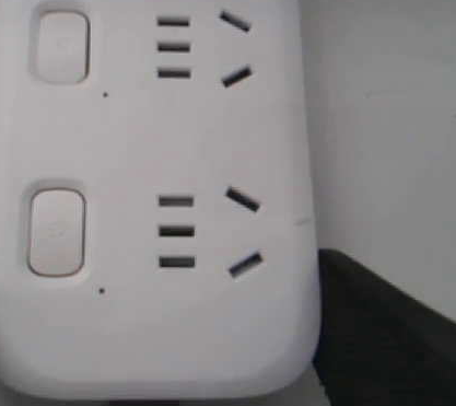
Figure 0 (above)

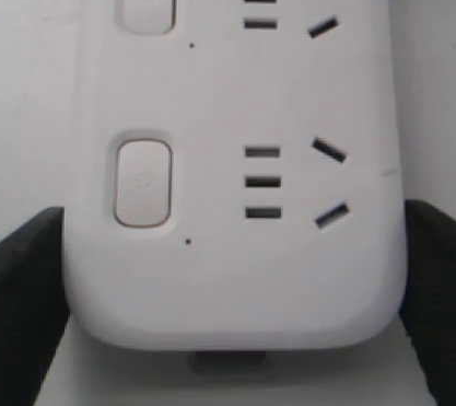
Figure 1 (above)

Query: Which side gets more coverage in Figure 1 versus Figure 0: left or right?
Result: left
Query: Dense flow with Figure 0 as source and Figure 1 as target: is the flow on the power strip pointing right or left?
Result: right
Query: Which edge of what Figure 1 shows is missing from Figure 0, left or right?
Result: left
